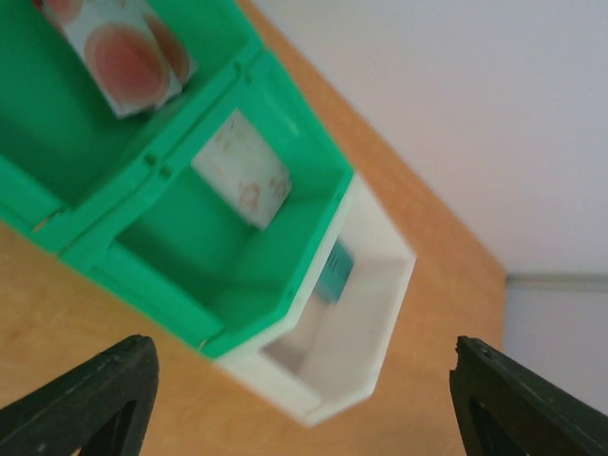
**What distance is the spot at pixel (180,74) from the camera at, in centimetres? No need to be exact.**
Its depth is about 27 centimetres.

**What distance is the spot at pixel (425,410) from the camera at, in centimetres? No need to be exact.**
Its depth is about 51 centimetres.

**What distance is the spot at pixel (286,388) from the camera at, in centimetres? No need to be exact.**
Its depth is about 29 centimetres.

